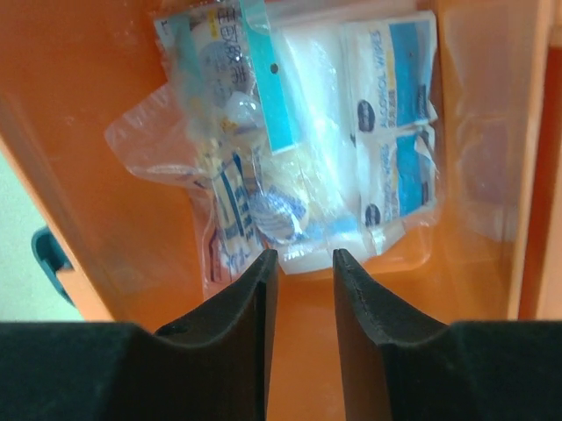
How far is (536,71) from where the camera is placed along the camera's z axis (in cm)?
8.8

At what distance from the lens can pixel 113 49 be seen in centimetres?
17.2

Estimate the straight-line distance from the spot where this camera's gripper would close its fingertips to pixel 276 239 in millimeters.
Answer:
73

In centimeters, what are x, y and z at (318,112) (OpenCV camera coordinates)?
(1.8, -4.5, 17.7)

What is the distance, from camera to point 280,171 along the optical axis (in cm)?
20.5

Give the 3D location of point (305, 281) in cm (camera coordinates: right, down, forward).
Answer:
(1.8, 5.3, 28.4)

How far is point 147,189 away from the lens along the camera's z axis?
18.6cm

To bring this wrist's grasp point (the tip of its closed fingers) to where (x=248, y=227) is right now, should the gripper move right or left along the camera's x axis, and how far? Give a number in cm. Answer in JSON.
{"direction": "left", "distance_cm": 2.7}

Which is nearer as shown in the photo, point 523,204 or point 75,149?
point 523,204

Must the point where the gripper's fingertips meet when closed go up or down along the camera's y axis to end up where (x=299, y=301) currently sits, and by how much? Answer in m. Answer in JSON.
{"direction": "down", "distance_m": 0.048}

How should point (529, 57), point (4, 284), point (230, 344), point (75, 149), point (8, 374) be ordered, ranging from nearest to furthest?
1. point (8, 374)
2. point (230, 344)
3. point (529, 57)
4. point (75, 149)
5. point (4, 284)

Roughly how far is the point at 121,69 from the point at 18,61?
5.4cm

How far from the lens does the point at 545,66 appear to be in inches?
3.51

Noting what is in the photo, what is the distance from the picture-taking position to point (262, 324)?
9.6cm

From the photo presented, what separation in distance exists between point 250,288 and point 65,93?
0.338ft

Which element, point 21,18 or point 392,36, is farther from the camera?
point 392,36

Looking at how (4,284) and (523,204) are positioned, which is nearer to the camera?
(523,204)

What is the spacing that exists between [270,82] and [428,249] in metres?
0.156

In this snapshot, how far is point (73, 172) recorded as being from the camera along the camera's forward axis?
0.473 feet

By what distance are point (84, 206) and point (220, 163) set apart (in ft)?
0.213

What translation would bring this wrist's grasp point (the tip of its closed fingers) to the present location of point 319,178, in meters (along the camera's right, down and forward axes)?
(0.011, -0.035, 0.057)

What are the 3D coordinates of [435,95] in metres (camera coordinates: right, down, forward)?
(0.077, -0.058, 0.185)

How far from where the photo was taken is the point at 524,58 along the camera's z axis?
0.309 ft

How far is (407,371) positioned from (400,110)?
0.155 m

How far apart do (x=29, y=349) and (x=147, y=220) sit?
0.154 m

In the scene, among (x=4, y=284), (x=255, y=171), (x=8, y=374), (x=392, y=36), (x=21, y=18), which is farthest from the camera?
(x=4, y=284)

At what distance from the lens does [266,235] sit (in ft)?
0.716
